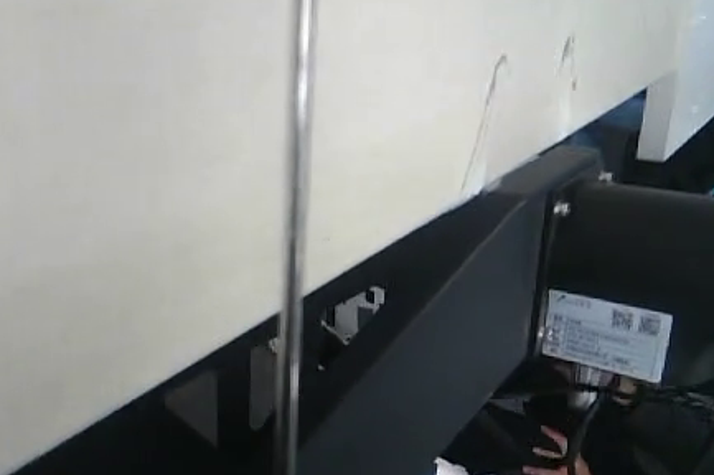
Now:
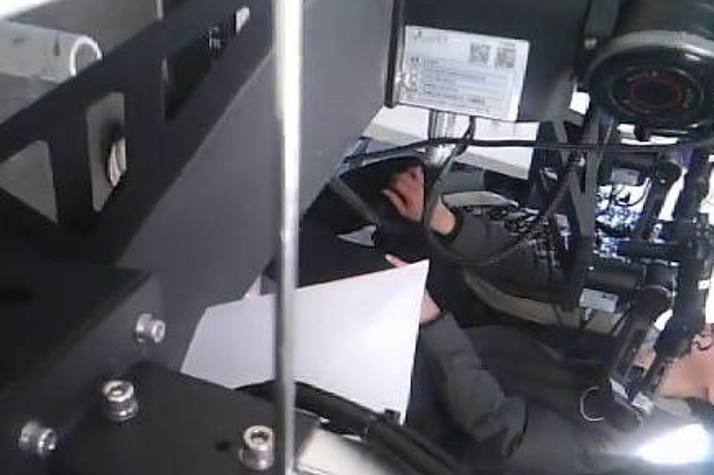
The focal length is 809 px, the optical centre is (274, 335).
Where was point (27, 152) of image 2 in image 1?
[196, 383]
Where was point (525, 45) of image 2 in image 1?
[668, 318]
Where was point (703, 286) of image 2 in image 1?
out of view
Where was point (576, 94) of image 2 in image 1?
out of view
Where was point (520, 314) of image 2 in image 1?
out of view
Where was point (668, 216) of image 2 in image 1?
out of view
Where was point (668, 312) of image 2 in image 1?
out of view
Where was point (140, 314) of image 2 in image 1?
out of view
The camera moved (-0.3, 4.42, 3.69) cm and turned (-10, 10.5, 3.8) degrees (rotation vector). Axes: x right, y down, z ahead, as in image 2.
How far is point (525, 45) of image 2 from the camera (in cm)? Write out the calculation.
Match in image 1: (668, 318)
Lens distortion: small
With the camera's turn undone = (668, 318) rotated by (10, -10.5, -3.8) degrees = (497, 160)
Parallax in y = 160 - 45 = 115 px
Pixels from centre = 160 - 335 = -175 px
Depth = (focal length * move down - pixels from centre * move ahead) / parallax = (809 * 4.42 - (-175) * 3.69) / 115 = (3575.78 - (-645.75)) / 115 = 4221.53 / 115 = 36.7 cm
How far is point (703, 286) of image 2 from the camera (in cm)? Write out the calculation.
Match in image 1: out of view, so can't triangulate
Depth: about 142.9 cm
